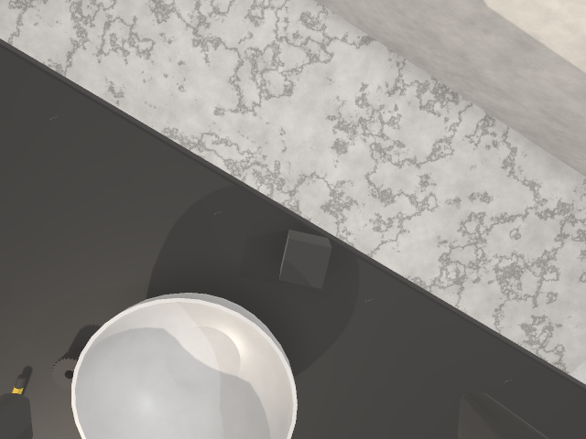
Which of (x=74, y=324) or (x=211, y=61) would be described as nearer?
(x=74, y=324)

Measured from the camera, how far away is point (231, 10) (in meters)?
0.867

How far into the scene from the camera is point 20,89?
31.5 cm

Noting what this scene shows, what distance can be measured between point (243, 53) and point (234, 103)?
0.113m

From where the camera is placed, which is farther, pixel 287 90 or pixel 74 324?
pixel 287 90

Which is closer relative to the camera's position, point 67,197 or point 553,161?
point 67,197

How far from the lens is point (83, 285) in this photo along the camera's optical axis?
345 mm

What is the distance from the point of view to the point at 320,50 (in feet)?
2.893

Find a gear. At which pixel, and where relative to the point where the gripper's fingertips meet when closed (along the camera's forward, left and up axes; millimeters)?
[66,368], offset (243, 186, -81)

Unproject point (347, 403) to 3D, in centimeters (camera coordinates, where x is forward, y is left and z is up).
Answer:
(36.6, -5.1, -17.4)

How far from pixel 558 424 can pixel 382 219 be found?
2.017 feet

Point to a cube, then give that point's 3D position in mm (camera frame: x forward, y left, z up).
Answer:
(305, 259), at (305, -10, -31)

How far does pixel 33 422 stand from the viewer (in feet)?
1.212

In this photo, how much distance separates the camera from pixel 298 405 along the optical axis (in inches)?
14.41

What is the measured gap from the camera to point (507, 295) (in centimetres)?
98.5

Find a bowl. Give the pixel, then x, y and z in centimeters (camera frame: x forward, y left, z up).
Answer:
(184, 374), at (35.6, 10.0, -14.2)

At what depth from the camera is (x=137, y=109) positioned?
0.905 m

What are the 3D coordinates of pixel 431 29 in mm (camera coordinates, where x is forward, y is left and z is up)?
(687, -246, 336)

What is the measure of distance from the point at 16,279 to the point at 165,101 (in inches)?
25.54

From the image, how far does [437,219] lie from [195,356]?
754 mm
